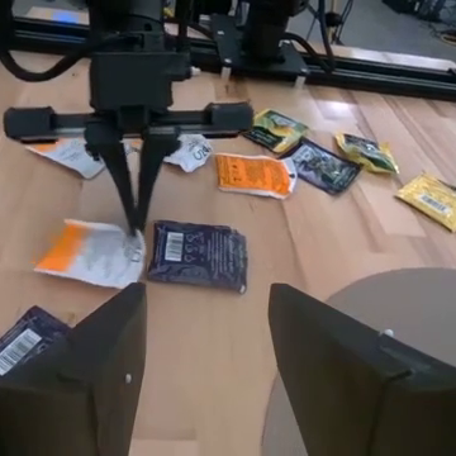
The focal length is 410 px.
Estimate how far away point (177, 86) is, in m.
0.539
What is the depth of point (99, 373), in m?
0.061
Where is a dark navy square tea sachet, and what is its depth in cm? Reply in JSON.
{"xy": [198, 251], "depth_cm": 32.2}
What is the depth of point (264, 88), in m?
0.567
